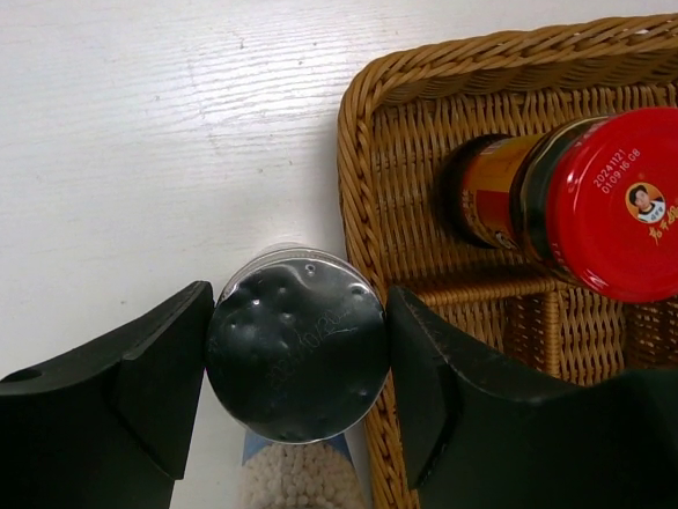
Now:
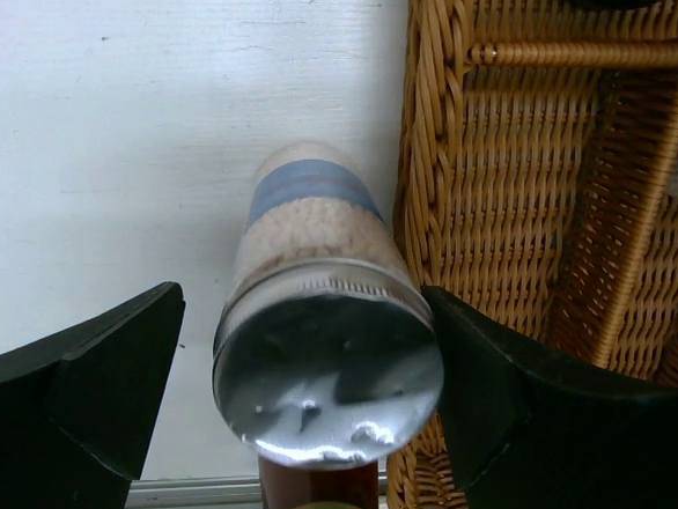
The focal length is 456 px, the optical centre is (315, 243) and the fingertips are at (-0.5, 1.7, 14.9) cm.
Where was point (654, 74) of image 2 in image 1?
[529, 299]
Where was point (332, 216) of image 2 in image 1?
[311, 462]
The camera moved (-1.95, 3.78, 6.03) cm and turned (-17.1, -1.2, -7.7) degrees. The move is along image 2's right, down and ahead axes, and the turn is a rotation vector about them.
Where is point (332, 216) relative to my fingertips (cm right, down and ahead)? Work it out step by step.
Same point in image 1: (311, 462)
Lens distortion: small
With the camera's turn undone = (311, 462) rotated by (17.1, 1.2, 7.7) degrees = (302, 310)
Disparity in y = 310 − 216 = 94 px
Pixels from centre = 310 − 243 = 67 px
Depth = (focal length × move down − pixels from centre × move ahead) / disparity = (456 × 3.78 − 67 × 6.03) / 94 = (1723.68 − 404.01) / 94 = 1319.67 / 94 = 14.0 cm
Right of the camera = (x − centre x) × depth / focal length = (332 − 315) × 14.0 / 456 = 0.5 cm
Down from the camera = (y − centre y) × depth / focal length = (216 − 243) × 14.0 / 456 = -0.8 cm
From the fingertips = (right, down, depth) − fingertips = (0.5, -0.8, 14.0) − (-0.5, 1.7, 14.9) = (1.0, -2.5, -0.9) cm
Between the fingers? no
